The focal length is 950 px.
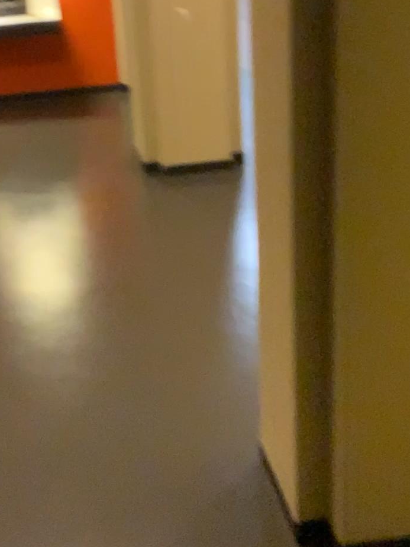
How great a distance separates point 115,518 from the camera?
374 centimetres

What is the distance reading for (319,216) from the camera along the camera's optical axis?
3115mm

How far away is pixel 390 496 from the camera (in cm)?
354

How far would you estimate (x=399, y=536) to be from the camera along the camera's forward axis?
3.59 meters

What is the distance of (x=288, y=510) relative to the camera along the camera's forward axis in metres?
3.65

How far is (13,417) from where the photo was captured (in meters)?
4.39

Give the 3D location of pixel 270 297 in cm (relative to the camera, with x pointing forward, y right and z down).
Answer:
(333, 23, 8)

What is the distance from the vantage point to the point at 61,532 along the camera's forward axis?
3688 millimetres

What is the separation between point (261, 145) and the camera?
10.3 ft

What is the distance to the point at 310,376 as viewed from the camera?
3383mm
